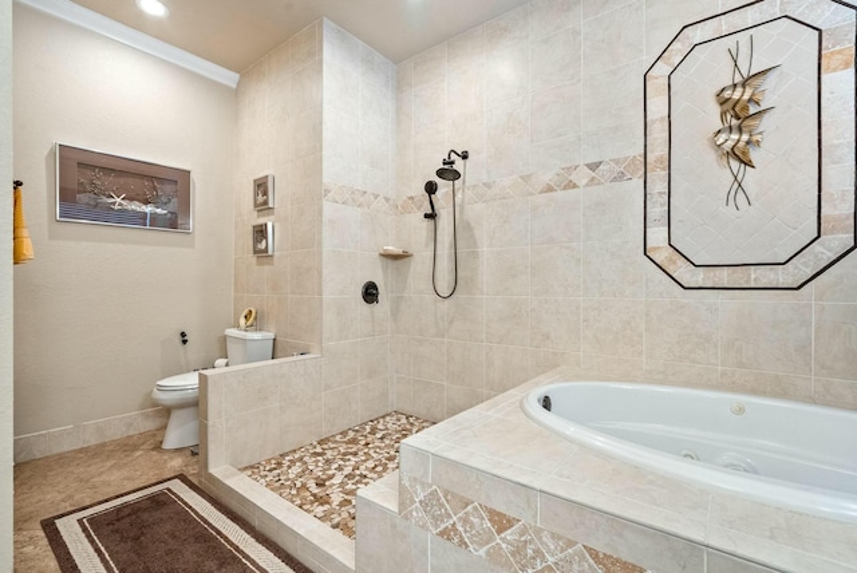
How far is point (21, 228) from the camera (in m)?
1.86
